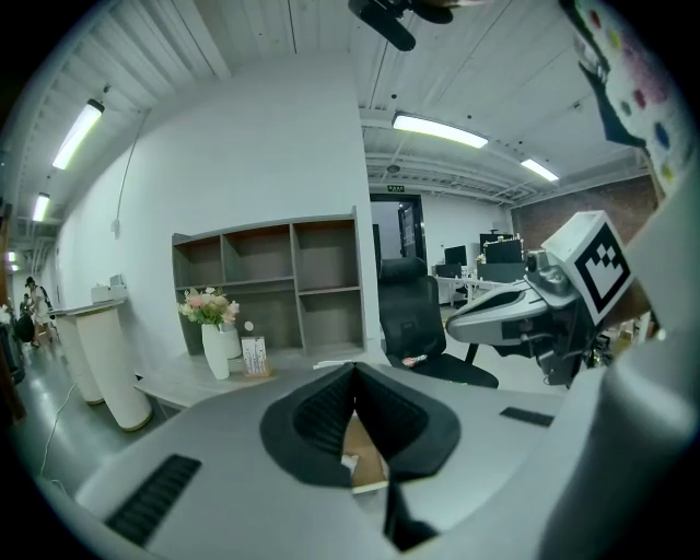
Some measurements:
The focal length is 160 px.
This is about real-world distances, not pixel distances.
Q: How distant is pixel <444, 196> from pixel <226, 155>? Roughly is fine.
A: Roughly 158 inches.
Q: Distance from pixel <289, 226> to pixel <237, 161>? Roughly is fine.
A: Roughly 22 inches.
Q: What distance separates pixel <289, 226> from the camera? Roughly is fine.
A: Roughly 25 inches.
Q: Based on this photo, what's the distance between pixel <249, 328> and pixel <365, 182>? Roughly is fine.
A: Roughly 36 inches.
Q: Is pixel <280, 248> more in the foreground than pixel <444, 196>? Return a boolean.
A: True
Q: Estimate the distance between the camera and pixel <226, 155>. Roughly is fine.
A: Roughly 26 inches.
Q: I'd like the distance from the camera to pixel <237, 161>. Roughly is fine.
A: Roughly 26 inches.
